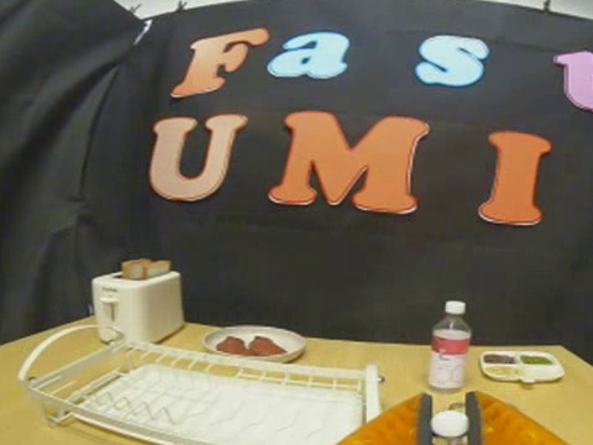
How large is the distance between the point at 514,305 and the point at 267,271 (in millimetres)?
580

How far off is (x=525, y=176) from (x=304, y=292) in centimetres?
59.4

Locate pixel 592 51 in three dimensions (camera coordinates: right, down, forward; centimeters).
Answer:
(71.5, -56.0, 76.6)

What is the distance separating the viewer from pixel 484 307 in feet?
2.646

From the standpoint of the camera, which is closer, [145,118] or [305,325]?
[305,325]

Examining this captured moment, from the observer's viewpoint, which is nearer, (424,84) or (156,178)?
(424,84)

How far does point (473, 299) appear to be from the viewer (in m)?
0.815

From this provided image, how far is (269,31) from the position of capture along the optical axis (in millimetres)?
1003

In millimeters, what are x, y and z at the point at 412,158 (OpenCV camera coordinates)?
(252, -167, 874)

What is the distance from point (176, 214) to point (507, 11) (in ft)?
3.453

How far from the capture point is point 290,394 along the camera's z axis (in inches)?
21.29

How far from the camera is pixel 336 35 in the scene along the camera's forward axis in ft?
3.117

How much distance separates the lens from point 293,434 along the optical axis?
42.5 cm

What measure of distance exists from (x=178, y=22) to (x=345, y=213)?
89.6 centimetres

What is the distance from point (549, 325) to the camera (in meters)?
0.760

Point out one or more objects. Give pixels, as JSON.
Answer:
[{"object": "water bottle", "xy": [449, 346]}]

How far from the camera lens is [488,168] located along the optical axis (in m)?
0.825

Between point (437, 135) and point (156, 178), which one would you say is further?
point (156, 178)
